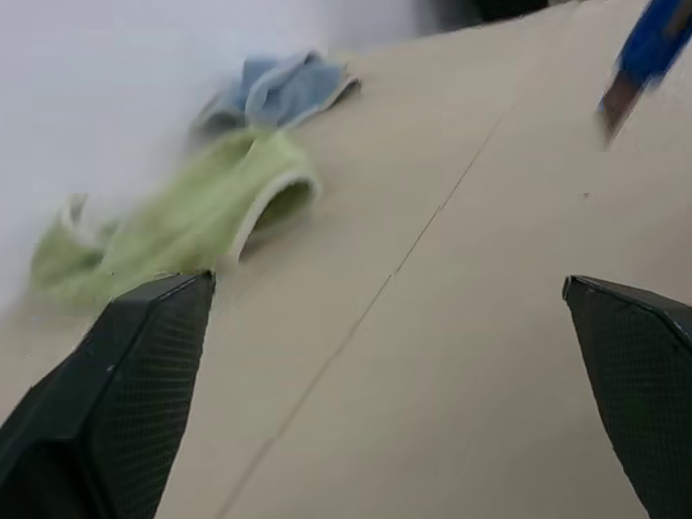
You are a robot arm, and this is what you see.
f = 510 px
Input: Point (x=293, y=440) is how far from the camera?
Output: approx. 24.9 cm
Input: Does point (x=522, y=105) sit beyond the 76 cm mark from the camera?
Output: nope
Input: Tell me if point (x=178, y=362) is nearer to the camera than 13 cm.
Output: yep
